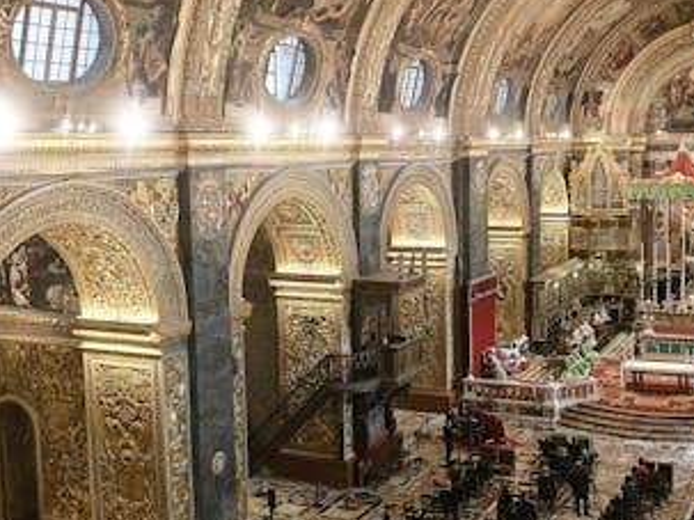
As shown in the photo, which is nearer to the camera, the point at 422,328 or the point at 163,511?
the point at 163,511

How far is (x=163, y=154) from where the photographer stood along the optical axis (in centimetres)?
1460

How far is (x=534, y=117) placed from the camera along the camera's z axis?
2989cm

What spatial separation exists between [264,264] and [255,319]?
1260 millimetres

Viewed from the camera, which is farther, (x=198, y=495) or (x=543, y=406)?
(x=543, y=406)

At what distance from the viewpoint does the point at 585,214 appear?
34.4 meters

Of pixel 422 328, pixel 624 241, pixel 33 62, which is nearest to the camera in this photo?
pixel 33 62

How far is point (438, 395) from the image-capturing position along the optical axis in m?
24.8

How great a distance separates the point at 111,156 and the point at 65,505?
661 centimetres

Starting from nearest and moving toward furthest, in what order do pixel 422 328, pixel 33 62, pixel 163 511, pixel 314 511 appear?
pixel 33 62 < pixel 163 511 < pixel 314 511 < pixel 422 328

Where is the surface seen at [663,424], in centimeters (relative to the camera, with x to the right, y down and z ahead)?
(769, 403, 2243)

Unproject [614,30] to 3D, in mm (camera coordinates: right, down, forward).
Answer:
(9312, -7986, 31838)

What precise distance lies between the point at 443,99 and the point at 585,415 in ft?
28.9

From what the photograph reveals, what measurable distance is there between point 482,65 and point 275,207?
321 inches

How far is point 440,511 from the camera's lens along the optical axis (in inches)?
709

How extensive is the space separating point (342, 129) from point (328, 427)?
20.2 feet

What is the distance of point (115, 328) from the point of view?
586 inches

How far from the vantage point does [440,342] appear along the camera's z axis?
24678mm

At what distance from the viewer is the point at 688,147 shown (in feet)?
116

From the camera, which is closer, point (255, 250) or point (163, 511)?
point (163, 511)

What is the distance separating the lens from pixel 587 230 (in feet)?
114

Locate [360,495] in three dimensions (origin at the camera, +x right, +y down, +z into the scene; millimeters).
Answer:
(307, 4768, 19397)

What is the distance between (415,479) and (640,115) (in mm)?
20552
